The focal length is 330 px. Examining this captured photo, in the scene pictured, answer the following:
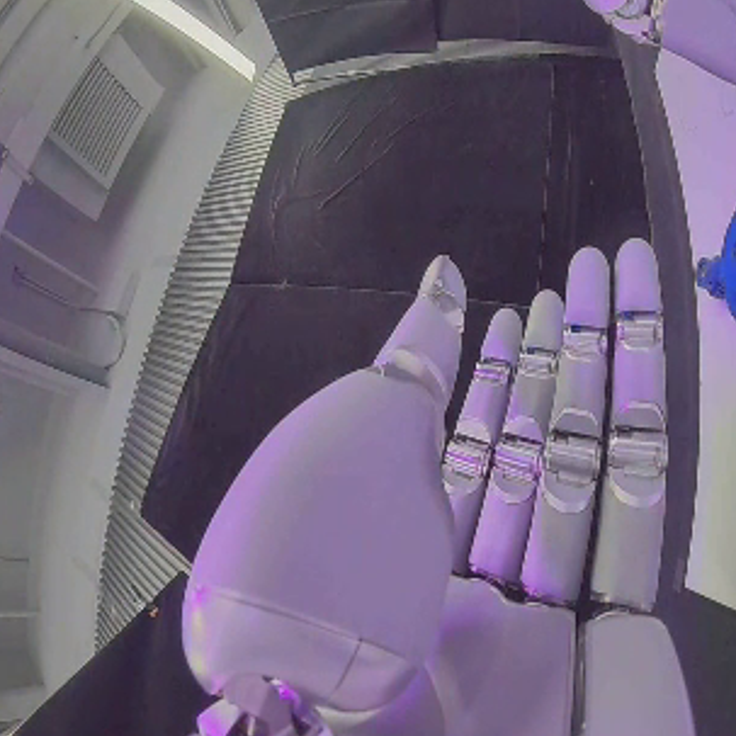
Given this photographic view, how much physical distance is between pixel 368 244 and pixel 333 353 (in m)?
0.26

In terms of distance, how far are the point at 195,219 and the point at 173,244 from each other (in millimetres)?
150

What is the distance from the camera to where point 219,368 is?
3.342 feet

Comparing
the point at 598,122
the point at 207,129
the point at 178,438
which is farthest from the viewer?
the point at 207,129

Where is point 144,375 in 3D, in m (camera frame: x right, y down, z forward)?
(-0.997, 0.018, 1.280)

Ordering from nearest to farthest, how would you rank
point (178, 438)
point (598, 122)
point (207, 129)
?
point (598, 122) < point (178, 438) < point (207, 129)

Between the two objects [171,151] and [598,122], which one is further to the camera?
[171,151]

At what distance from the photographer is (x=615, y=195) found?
0.61 metres

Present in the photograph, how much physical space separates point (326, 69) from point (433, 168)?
811mm

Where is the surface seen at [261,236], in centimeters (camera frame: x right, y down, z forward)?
(-38.5, -37.4, 111.0)

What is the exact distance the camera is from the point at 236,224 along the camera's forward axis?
1.21 meters

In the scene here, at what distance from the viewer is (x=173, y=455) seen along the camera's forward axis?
1.00 meters

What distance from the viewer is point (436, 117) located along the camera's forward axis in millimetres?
895

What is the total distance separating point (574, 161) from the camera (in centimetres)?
67.4

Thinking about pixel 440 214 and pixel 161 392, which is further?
pixel 161 392

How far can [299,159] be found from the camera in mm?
1124

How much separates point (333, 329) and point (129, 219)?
1.54 meters

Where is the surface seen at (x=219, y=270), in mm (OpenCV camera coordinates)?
(-573, -300, 1181)

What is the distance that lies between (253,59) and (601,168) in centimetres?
193.6

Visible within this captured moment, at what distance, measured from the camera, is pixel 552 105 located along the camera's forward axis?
2.415 ft

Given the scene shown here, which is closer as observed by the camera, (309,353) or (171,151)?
(309,353)

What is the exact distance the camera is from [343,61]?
119.7 centimetres

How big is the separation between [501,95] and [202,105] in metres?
1.70
